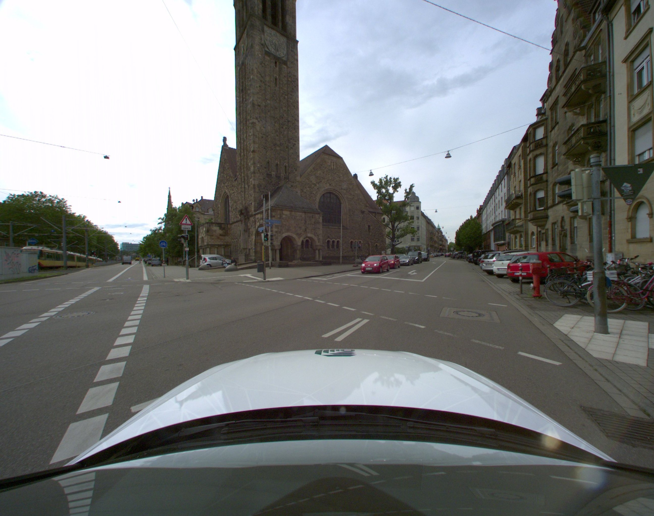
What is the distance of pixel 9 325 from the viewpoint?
5.53 metres

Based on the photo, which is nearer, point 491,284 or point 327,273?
point 491,284

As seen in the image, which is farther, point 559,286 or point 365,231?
point 365,231

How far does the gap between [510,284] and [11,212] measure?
10565 cm

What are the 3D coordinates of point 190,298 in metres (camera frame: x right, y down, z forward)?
(-5.24, 1.54, 9.09)

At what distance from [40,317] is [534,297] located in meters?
14.1

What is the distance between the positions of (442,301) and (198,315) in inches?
278

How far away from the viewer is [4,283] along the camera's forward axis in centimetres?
1431

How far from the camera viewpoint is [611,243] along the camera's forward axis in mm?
14473

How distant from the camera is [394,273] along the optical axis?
18.6 metres

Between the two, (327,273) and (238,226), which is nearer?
(327,273)

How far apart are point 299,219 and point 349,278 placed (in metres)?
15.5

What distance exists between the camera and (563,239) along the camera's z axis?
21.6m

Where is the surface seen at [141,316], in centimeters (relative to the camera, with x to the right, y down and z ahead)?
(-486, 151, 625)

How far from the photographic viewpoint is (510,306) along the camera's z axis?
6.83 metres

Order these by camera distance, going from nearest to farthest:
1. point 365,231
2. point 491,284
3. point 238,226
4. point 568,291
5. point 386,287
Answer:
point 568,291, point 386,287, point 491,284, point 238,226, point 365,231

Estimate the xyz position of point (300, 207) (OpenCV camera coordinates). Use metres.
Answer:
(-3.83, -5.92, 30.18)

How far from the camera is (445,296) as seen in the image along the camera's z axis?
8.65 metres

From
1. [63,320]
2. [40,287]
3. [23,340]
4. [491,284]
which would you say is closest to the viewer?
[23,340]

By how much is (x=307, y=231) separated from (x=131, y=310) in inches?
947

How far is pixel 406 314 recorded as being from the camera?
6.13 metres

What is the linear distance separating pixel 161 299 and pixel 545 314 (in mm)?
11686

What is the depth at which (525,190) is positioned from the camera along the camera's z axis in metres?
31.2
